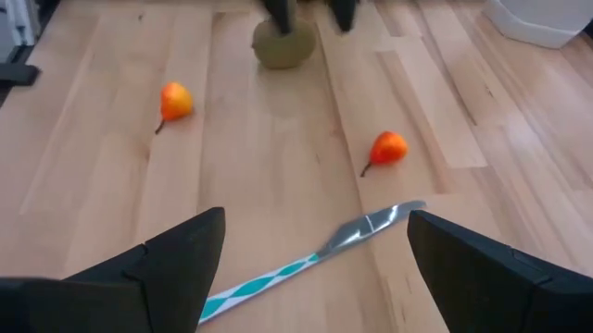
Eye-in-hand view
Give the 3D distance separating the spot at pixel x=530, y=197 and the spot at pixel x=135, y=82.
40.8 cm

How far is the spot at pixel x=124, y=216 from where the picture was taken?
24.0 cm

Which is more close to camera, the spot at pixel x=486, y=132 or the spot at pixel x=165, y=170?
The spot at pixel x=165, y=170

